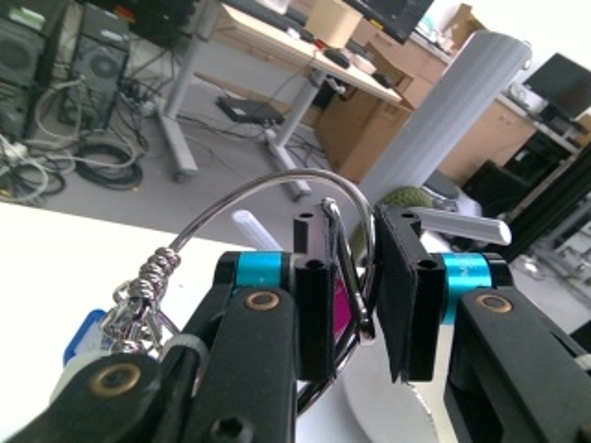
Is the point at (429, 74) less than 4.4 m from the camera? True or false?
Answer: true
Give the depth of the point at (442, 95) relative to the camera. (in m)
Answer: 0.14
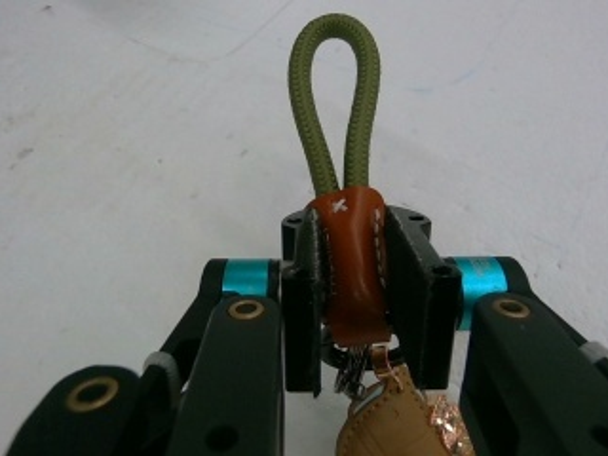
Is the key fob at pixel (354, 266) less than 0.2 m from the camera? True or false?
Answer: true
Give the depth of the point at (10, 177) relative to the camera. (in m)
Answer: 0.22
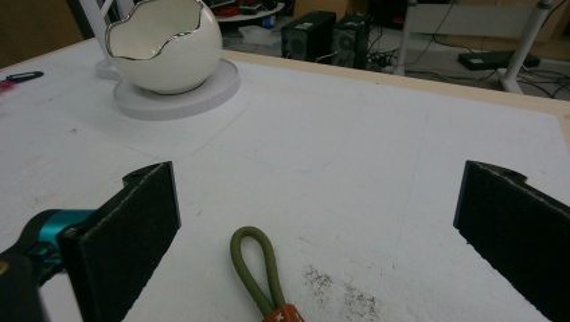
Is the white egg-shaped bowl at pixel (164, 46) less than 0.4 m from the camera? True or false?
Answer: true
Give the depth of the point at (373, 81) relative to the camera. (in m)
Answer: 0.40
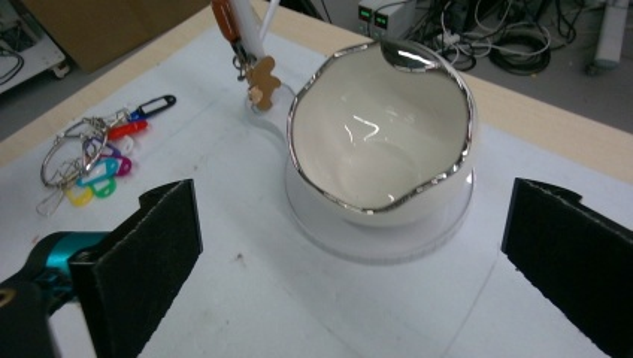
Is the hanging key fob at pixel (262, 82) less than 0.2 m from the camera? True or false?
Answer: false
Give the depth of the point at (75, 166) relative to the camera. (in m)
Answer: 0.35
